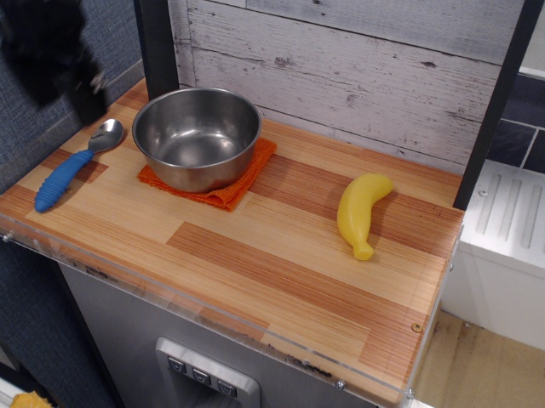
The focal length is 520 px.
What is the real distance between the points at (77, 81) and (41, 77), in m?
0.071
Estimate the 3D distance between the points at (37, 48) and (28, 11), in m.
0.027
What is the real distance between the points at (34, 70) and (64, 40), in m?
0.057
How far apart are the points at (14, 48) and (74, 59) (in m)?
0.076
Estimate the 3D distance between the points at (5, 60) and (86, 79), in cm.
8.2
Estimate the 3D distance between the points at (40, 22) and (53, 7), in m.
0.015
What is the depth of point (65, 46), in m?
0.371
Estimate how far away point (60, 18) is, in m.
0.373
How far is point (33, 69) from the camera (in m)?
0.415
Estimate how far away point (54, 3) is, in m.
0.365
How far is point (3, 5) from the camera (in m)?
0.355
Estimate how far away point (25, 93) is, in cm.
42.3
